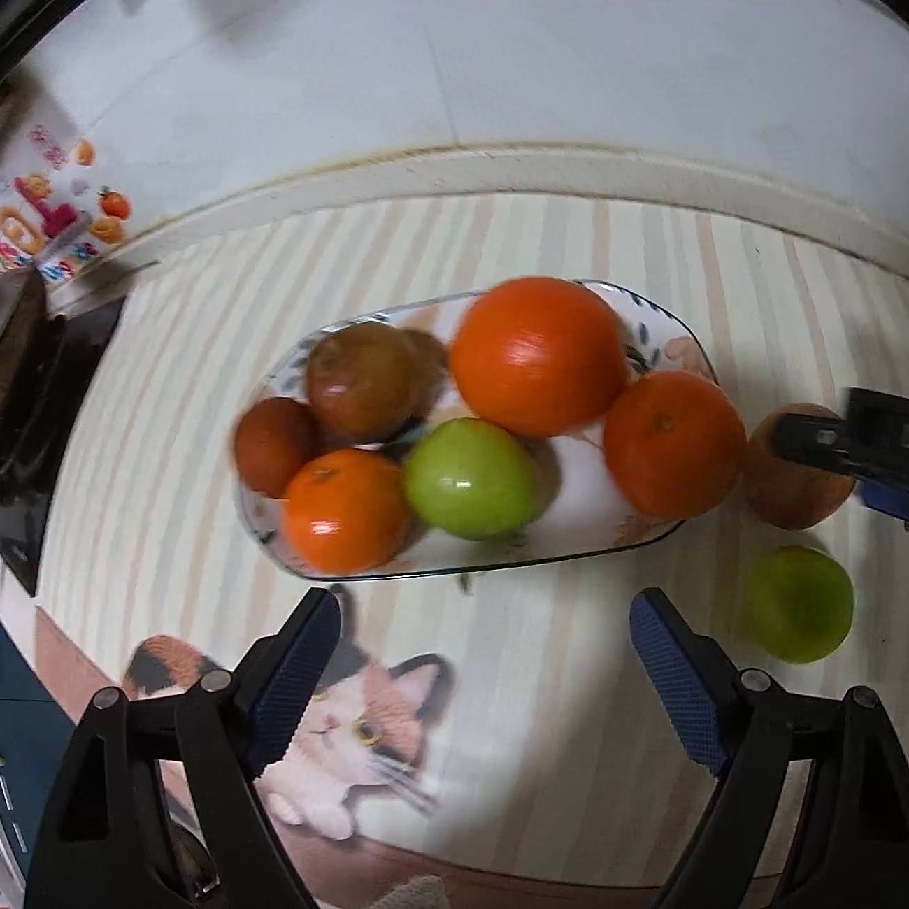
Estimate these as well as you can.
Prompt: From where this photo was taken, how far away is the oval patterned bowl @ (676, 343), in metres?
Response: Somewhere near 0.214 m.

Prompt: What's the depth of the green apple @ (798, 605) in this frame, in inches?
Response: About 5.7 in.

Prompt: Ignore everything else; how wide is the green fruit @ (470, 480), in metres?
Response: Just about 0.055 m.

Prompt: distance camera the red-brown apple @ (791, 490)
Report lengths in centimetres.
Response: I'd say 16.1 cm.

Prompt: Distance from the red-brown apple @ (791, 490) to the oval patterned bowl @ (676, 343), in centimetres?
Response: 10.3 cm or so.

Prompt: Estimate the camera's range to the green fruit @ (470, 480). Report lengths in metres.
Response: The depth is 0.174 m.

